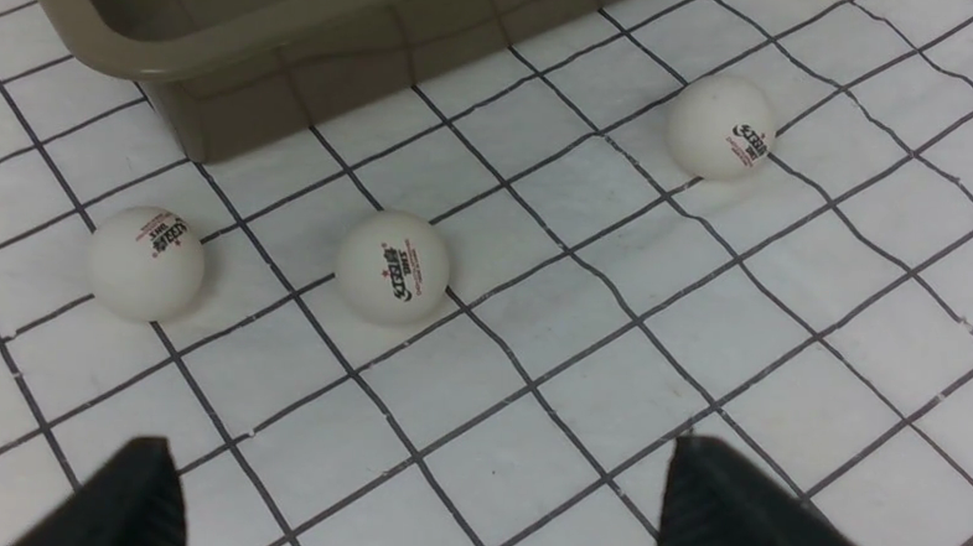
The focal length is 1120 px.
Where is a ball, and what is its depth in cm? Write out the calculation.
Location: (148, 254)
Opposite edges: (88, 258), (204, 271)
Apparent span = √((204 − 88)² + (271 − 258)²) = 117 px
Physical span ≈ 3.9 cm
Distance = focal length × physical span ÷ apparent span = 1120 × 3.9 ÷ 117 = 37.3 cm
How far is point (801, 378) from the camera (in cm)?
39.0
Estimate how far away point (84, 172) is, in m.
0.440
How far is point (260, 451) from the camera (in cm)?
36.9
